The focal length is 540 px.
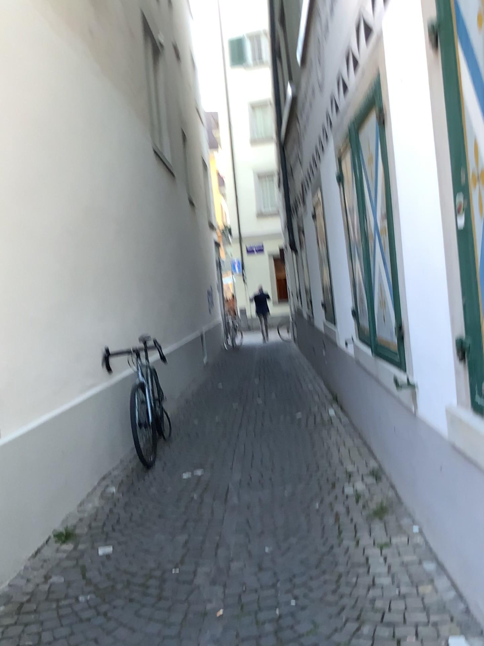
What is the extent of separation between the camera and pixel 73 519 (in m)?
3.33

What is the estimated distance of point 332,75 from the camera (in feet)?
12.8

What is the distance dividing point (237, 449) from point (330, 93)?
2.96 metres

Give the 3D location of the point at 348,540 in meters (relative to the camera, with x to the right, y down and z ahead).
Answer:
(0.55, 1.15, 2.76)

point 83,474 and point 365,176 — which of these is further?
point 83,474

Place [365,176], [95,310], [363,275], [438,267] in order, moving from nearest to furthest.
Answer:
[438,267], [365,176], [363,275], [95,310]

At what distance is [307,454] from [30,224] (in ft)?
8.70

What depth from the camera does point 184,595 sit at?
2.44 meters

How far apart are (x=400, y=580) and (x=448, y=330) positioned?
1136mm

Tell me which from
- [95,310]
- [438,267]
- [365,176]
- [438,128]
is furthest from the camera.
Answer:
[95,310]

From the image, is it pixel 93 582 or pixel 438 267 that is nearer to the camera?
pixel 438 267

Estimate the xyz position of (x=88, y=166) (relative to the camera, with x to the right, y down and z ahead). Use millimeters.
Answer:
(-1275, -1246, 4477)

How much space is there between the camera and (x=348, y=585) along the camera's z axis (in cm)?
235

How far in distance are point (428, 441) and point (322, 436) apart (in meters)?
2.42

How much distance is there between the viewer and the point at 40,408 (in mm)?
3211

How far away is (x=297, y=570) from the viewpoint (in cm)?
255

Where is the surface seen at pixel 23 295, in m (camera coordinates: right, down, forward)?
(-1.27, -0.12, 3.12)

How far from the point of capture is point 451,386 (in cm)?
207

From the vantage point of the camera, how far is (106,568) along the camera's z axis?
2723mm

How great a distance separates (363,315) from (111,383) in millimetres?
2199

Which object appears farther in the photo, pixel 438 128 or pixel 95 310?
pixel 95 310

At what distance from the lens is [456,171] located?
1.80m

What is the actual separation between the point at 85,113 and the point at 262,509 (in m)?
3.46
